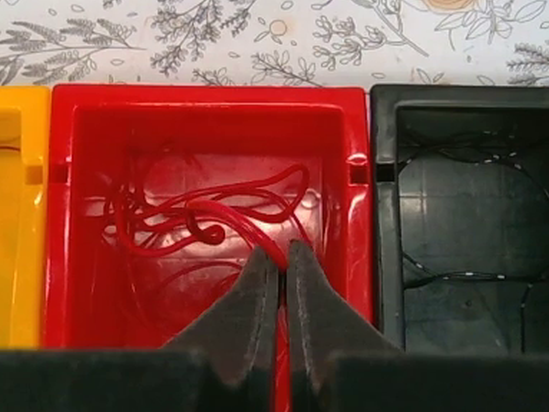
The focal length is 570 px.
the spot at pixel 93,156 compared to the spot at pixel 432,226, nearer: The spot at pixel 93,156.
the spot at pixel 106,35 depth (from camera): 29.5 cm.
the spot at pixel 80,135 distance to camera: 21.5 cm.
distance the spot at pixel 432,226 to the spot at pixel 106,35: 19.6 cm.
